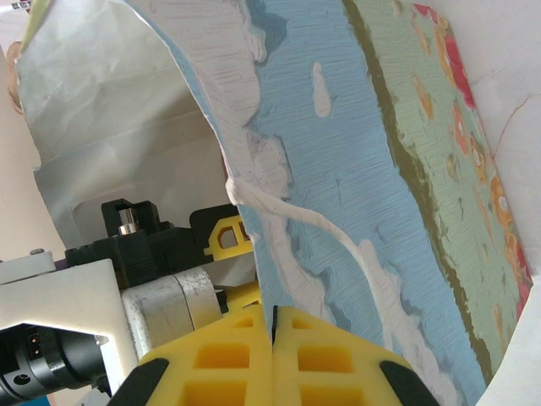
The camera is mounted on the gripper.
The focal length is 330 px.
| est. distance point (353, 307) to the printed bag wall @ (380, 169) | 6.3 centimeters |
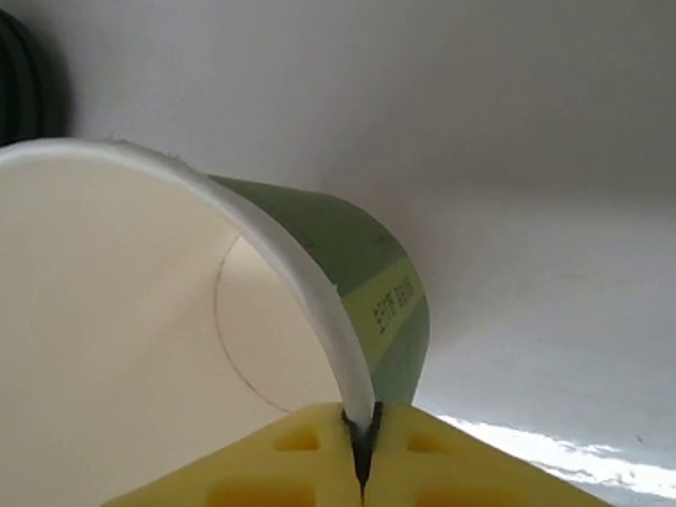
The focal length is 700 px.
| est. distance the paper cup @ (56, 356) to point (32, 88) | 12.1 centimeters |
